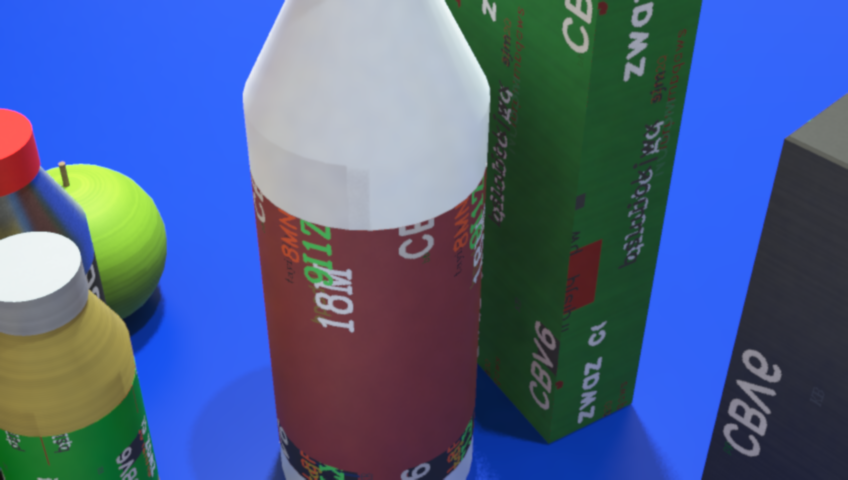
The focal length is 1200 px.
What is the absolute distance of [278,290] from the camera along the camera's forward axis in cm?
35.3

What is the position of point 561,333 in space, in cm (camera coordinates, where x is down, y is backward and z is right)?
(3.1, -39.9, 4.6)

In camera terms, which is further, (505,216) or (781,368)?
(505,216)

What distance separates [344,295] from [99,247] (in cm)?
14.3

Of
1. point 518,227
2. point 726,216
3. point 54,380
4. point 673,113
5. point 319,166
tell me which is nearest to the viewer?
point 319,166

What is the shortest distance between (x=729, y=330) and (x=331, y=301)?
0.206 metres

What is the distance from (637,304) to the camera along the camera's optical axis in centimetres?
41.3

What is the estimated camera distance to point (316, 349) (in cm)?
35.6

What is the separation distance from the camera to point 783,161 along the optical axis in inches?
11.47

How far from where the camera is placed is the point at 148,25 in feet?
2.177

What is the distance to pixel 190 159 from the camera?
1.863 feet

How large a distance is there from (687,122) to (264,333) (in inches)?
9.69

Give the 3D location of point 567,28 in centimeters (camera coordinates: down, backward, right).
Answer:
(-5.9, -33.6, 4.0)

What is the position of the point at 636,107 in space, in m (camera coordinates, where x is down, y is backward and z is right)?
(-0.039, -0.352, 0.063)

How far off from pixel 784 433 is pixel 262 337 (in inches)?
8.60

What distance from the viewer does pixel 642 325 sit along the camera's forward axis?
42.3cm

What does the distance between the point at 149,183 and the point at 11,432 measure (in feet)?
0.719

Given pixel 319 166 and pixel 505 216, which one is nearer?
pixel 319 166

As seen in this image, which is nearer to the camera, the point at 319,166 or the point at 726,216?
the point at 319,166

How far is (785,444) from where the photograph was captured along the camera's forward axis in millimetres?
336

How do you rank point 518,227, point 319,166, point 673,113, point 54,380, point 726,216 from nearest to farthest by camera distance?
point 319,166
point 54,380
point 673,113
point 518,227
point 726,216

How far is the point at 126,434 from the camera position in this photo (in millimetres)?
368

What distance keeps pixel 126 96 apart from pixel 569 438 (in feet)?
0.998
